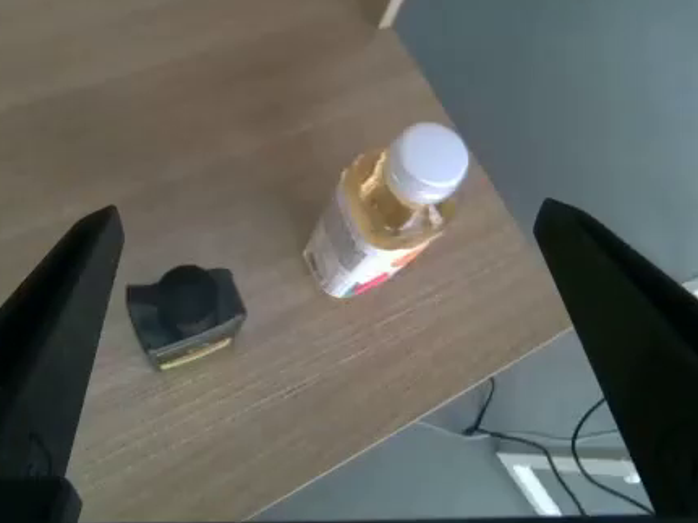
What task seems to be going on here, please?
A gripper with open jaws seems to be approaching items on a table, perhaps to pick one up.
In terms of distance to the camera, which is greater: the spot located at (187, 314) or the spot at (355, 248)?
The spot at (355, 248)
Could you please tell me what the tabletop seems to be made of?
Wood or wood-look laminate
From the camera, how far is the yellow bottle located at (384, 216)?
About 31.0 cm
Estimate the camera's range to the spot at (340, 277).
About 38.8 cm
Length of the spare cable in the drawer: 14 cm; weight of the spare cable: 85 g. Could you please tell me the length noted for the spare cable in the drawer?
The spare cable in the drawer is noted as 14 cm long.
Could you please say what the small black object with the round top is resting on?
The small black object is resting on the wooden tabletop.
